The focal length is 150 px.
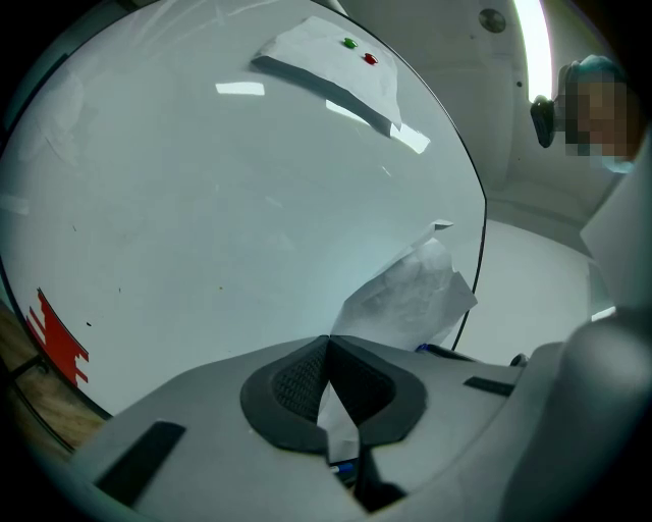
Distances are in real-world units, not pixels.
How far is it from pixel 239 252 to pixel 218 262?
0.056ft

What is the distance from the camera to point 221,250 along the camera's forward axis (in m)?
0.10

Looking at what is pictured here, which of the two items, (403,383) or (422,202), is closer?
(403,383)

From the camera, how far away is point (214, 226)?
0.09m

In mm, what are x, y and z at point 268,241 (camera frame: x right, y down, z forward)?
(-44, -15, 110)

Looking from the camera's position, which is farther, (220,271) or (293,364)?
(220,271)

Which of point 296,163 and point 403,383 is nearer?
point 403,383

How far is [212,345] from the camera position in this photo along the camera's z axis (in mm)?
92

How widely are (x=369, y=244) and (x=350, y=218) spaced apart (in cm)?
3.2

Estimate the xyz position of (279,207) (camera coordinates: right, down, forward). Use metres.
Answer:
(-0.037, -0.041, 0.112)

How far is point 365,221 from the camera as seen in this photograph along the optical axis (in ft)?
0.49

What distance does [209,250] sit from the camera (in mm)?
92

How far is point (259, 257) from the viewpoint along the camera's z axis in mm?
108

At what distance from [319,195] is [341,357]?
0.12 meters

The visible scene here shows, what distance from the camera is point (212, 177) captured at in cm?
8.9

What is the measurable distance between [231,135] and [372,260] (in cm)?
17.1

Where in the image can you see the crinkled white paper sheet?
[408,297]

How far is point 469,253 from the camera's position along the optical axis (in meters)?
0.29
